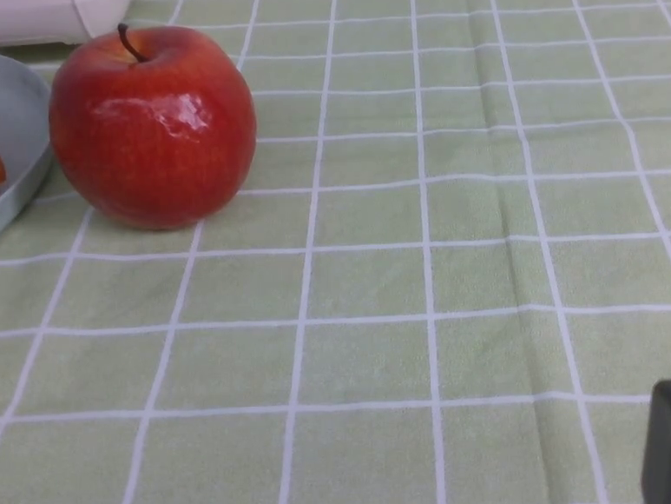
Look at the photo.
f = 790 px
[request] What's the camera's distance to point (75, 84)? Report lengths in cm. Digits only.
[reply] 30.2
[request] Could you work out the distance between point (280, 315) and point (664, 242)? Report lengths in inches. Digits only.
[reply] 6.0
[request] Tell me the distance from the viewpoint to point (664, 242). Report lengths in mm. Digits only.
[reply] 305
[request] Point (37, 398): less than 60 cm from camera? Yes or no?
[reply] Yes
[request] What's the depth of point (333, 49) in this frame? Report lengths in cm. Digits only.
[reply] 44.0
